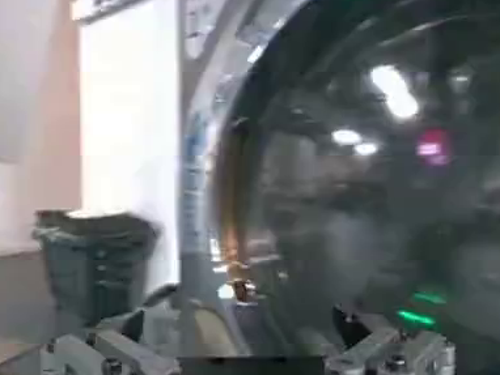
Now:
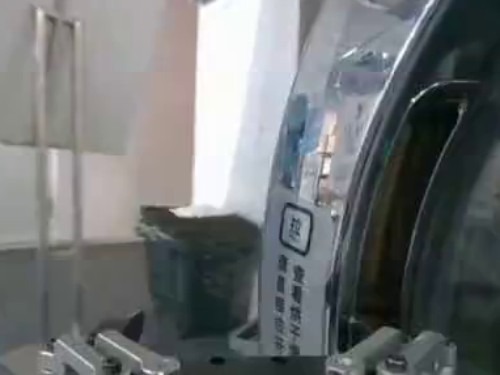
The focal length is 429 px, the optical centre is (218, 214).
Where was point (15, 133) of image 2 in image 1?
out of view
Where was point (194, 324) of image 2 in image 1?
[96, 314]
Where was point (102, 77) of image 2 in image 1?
out of view
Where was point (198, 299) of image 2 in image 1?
[99, 290]
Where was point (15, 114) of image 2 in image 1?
out of view
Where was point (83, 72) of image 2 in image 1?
out of view
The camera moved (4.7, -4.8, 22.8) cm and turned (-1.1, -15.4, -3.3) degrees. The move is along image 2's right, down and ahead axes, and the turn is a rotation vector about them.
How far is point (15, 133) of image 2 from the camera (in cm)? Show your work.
Match in image 1: out of view, so can't triangulate
Depth ~ 117.6 cm
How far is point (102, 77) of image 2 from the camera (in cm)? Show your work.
Match in image 1: out of view, so can't triangulate
Depth ~ 132.9 cm
